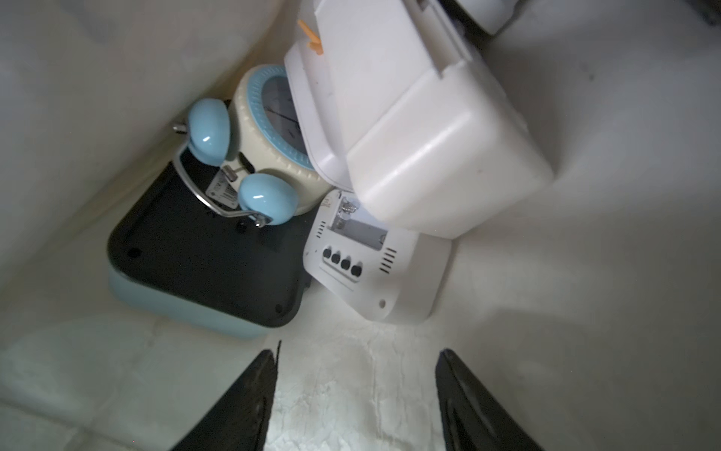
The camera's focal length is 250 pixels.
[request] left or right of the jaws: the black-backed clock @ [195, 254]
Answer in a sentence.
[reply] The black-backed clock @ [195, 254] is positioned to the gripper's left.
[request] Can you tell how far the black-backed clock @ [195, 254] is from the camera? Roughly is fine. Answer in a sentence.
[reply] The depth of the black-backed clock @ [195, 254] is 0.14 m.
